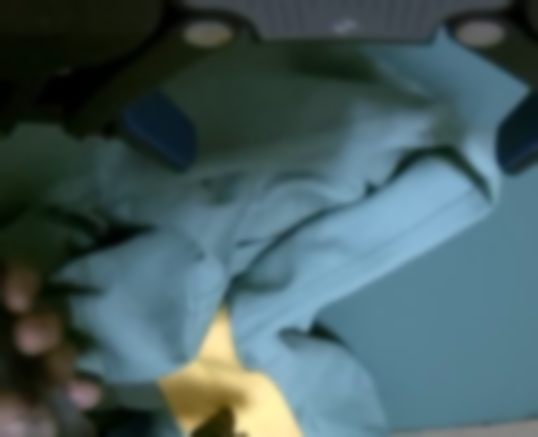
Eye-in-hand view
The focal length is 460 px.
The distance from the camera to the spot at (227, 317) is 213 millimeters.
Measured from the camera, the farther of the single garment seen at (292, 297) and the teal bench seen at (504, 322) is the teal bench.
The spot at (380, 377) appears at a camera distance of 383 millimeters.
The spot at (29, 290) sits 160 millimeters from the camera.
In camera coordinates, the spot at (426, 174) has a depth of 208 millimeters.
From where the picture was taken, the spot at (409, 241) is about 215 millimeters away.
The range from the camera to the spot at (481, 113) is 224 millimeters.
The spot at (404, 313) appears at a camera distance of 332 millimeters.
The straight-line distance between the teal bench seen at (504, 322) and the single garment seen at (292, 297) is 225 millimeters.
